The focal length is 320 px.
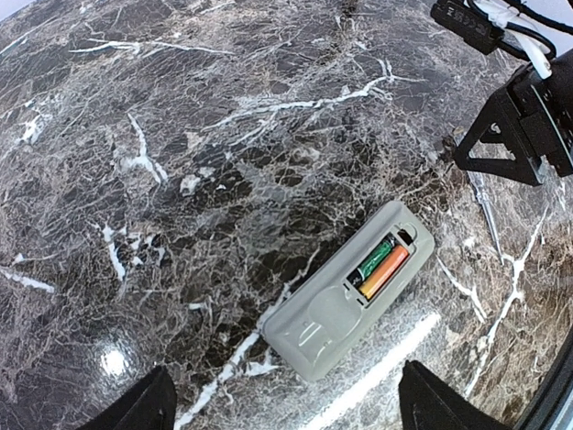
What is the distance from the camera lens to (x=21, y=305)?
16.1 cm

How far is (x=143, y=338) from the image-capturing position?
173 mm

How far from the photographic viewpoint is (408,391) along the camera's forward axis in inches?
3.30

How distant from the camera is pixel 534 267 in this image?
0.239 meters

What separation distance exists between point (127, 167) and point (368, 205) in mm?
178

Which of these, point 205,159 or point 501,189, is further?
point 501,189

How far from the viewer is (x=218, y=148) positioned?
0.730 feet

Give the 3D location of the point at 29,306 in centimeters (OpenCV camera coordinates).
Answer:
(-17.9, 6.4, 16.2)

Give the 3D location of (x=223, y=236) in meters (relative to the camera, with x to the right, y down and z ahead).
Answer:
(-0.041, 0.014, 0.203)

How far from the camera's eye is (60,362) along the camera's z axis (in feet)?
0.510

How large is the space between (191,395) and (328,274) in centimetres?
11.5

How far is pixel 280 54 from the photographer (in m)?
0.263

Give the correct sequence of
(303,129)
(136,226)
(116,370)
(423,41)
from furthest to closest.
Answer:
(423,41) > (303,129) > (136,226) > (116,370)

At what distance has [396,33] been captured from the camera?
307mm

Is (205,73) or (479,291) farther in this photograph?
(205,73)

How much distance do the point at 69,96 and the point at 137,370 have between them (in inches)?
9.05

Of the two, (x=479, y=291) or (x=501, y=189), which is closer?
(x=479, y=291)

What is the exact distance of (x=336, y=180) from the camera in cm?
22.9

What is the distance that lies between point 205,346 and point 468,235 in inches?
8.65

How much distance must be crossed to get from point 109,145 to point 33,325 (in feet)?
0.474

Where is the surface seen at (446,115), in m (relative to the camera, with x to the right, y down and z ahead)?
(0.159, -0.099, 0.275)

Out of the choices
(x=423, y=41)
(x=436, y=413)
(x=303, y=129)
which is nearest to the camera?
(x=436, y=413)

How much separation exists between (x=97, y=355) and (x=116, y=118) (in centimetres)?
17.6
